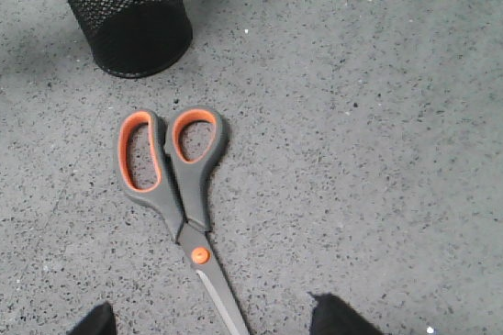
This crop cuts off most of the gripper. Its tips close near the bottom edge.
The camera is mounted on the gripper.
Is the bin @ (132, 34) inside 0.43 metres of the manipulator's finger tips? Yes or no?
yes
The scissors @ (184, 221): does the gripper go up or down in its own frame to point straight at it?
down
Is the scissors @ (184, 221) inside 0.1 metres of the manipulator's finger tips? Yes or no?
no
